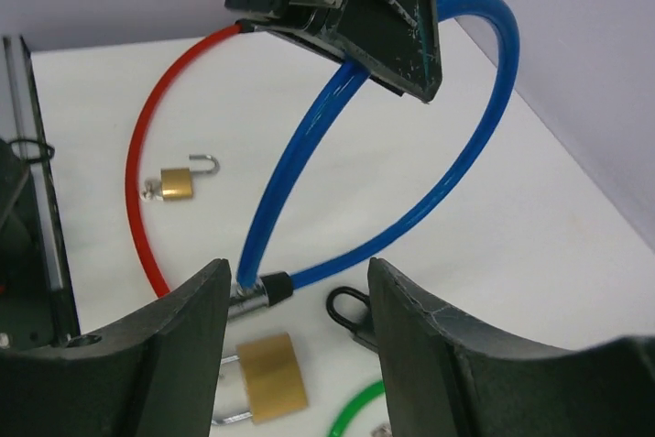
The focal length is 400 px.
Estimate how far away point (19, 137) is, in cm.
43.1
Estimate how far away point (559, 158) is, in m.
0.602
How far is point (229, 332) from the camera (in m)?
0.375
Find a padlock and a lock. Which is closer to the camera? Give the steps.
Padlock: at (267, 359), depth ≈ 35.4 cm
Lock: at (172, 188), depth ≈ 42.8 cm
Comparison: 35.4 < 42.8
Closer to the camera: padlock
